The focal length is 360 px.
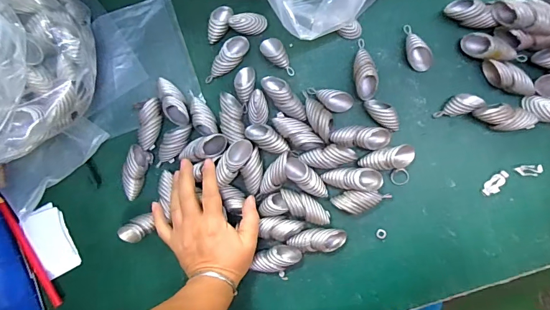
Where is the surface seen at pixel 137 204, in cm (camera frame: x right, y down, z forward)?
(-17.9, 6.4, 47.5)

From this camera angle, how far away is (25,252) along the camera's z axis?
47.4cm

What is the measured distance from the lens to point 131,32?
0.468 metres

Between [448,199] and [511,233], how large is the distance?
3.02 inches

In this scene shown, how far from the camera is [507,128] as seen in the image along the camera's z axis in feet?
1.329

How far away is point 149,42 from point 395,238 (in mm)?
391

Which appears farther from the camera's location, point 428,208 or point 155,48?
point 155,48

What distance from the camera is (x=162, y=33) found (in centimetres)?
46.7

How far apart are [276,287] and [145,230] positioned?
176 mm

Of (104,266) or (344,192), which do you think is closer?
(344,192)

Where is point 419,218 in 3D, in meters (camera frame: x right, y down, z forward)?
(0.169, 0.075, 0.427)

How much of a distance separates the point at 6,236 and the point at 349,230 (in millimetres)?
435

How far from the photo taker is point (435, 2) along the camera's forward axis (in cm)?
44.2

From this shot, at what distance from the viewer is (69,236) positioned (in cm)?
48.0

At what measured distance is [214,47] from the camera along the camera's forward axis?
46.3 cm

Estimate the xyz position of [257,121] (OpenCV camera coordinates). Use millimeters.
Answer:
(-21, -41, 442)

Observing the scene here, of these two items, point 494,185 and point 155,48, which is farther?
point 155,48

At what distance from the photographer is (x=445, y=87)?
43.2 cm

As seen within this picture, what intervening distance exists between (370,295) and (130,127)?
1.206 feet

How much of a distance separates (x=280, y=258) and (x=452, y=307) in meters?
0.928

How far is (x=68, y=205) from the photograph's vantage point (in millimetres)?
481
